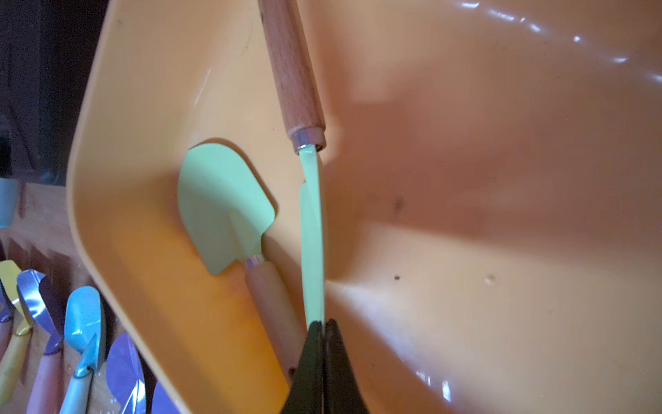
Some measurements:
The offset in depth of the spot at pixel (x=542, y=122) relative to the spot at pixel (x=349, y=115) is -3.6cm.
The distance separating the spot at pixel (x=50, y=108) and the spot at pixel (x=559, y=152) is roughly 34.2cm.
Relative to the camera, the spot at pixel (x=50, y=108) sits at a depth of 18.7cm.
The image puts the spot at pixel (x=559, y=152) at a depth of 10.7cm.
